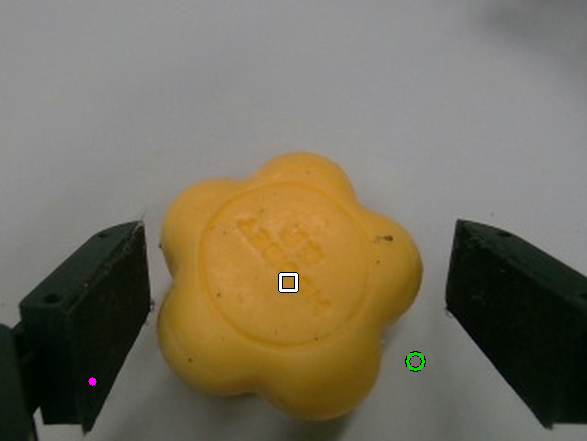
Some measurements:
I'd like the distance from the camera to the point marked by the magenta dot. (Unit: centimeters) 6.7 cm
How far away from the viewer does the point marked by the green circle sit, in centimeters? 11.8 cm
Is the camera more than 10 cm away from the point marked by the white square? no
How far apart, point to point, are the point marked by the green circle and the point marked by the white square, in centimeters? 5.5 cm
